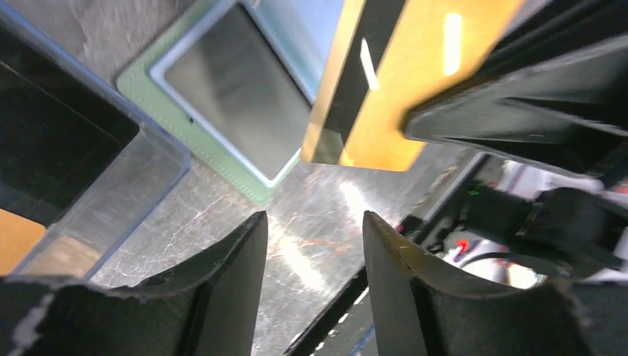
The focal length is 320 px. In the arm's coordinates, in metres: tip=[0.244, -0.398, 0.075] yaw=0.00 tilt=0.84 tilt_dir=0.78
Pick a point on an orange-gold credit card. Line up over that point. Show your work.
Orange-gold credit card: at (412, 44)
Where the gripper would land: (253, 184)
Error right in the image: about 0.014 m
Error up in the image: about 0.074 m
Image right, in the arm's axes = (cos(yaw), sin(yaw)) = (cos(0.00), sin(0.00)) = (1.000, 0.000)
Image up, in the arm's axes = (-sin(yaw), cos(yaw)) = (0.000, 1.000)
Move = error right * image right + error up * image up = 0.014 * (1.000, 0.000) + 0.074 * (0.000, 1.000) = (0.014, 0.074) m
Target = tip + move = (0.244, -0.398) + (0.014, 0.074) = (0.258, -0.324) m
Distance to move = sqrt(0.014^2 + 0.074^2) = 0.075 m
Lined up to begin with (within 0.02 m)? 0.075 >= 0.02, so no
